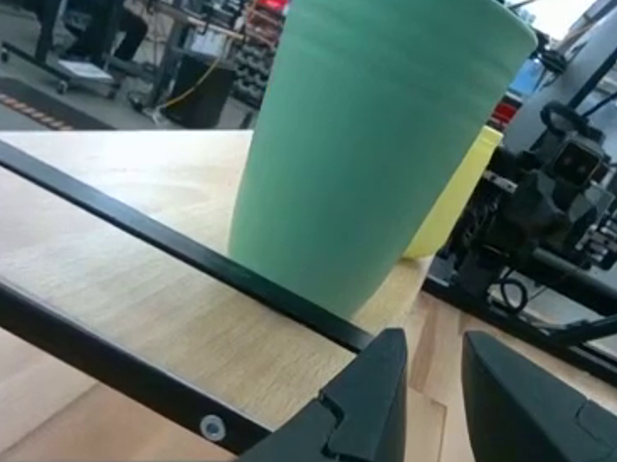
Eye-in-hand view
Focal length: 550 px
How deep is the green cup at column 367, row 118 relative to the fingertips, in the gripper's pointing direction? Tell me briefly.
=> Looks like 3.3 inches.
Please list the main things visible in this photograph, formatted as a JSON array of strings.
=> ["green cup", "yellow cup-like object", "wooden surface", "black rails", "gripper fingers", "black mechanical equipment"]
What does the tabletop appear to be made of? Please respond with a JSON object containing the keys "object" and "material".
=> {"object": "tabletop", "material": "wood"}
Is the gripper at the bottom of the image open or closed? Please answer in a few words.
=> Partly open.
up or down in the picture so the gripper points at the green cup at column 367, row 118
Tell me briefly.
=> Should be up.
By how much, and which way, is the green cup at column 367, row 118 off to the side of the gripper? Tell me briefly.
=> Around 0.7 inches left.
